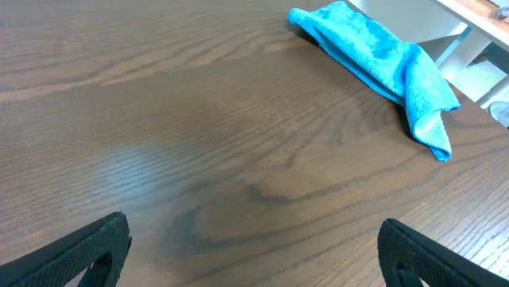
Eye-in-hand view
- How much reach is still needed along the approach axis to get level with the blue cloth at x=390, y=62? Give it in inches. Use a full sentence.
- The approach depth from the fingertips to the blue cloth at x=390, y=62 is about 12.3 in.
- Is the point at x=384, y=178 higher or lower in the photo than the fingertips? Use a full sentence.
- The point at x=384, y=178 is higher in the photo.
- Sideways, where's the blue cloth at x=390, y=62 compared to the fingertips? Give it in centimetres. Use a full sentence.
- The side-to-side move that centers the gripper on the blue cloth at x=390, y=62 is 19.6 cm to the right.
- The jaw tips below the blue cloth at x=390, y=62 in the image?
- Yes.
